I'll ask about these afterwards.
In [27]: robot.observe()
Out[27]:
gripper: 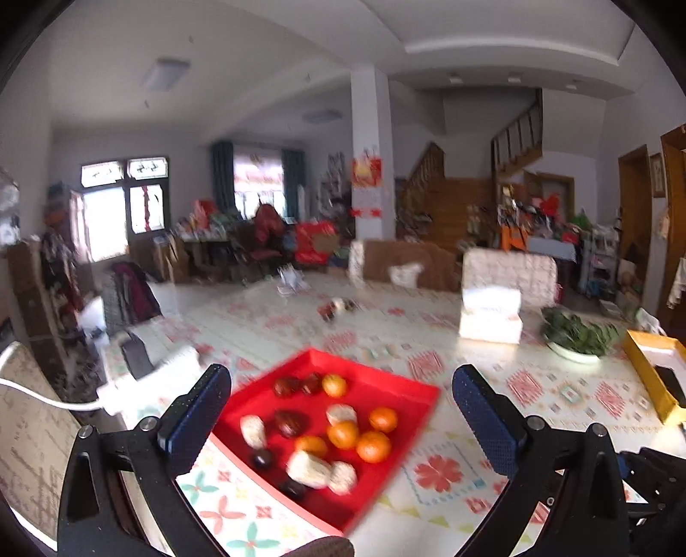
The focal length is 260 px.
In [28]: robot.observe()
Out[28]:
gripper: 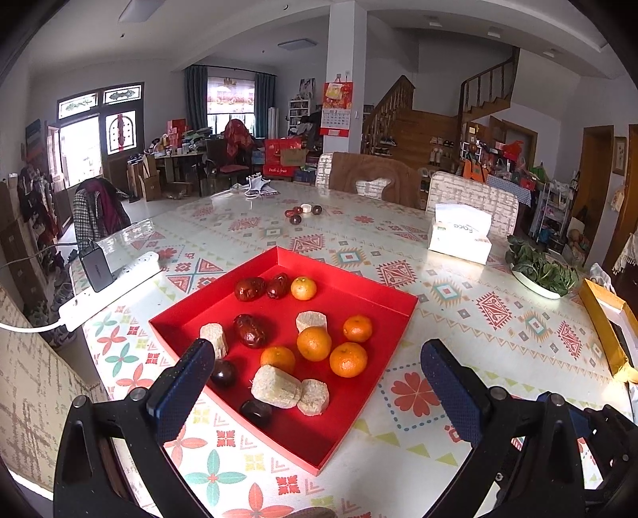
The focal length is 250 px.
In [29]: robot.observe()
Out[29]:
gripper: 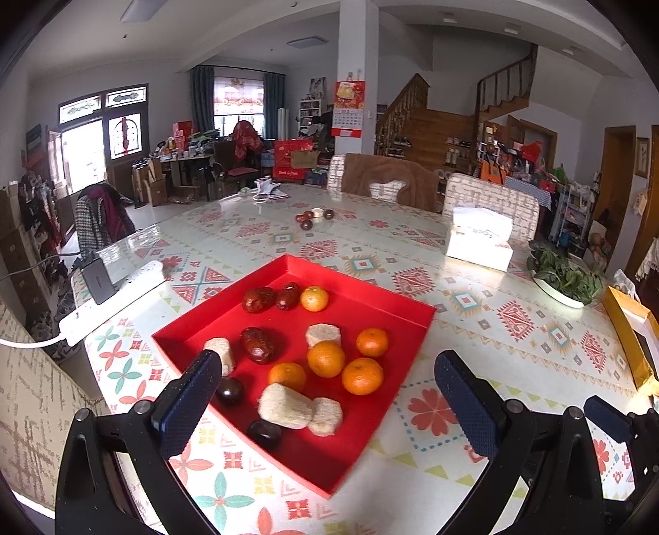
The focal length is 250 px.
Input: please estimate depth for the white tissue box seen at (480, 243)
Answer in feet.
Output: 1.4 ft.
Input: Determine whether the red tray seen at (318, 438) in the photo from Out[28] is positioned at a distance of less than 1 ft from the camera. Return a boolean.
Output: True
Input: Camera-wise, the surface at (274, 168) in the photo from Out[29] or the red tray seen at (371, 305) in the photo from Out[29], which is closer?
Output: The red tray seen at (371, 305) in the photo from Out[29].
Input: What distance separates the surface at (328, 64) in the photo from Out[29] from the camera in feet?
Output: 16.1 ft.
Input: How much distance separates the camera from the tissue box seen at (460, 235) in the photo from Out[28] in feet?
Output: 1.5 ft.
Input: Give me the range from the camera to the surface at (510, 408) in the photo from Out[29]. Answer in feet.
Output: 0.2 ft.
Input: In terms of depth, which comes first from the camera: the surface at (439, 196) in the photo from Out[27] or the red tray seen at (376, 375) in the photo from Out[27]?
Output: The red tray seen at (376, 375) in the photo from Out[27].
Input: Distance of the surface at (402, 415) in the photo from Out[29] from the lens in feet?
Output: 0.7 ft.
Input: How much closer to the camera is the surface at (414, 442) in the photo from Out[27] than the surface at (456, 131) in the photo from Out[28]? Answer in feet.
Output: 7.2 ft.
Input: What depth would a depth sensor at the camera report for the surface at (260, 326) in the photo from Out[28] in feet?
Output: 0.8 ft.
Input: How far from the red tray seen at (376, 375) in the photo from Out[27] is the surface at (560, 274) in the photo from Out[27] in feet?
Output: 11.7 ft.
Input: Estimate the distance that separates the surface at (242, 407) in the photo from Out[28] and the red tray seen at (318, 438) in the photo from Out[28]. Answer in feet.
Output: 0.2 ft.
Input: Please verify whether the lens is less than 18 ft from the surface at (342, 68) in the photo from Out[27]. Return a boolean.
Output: True
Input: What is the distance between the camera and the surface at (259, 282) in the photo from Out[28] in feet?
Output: 1.1 ft.
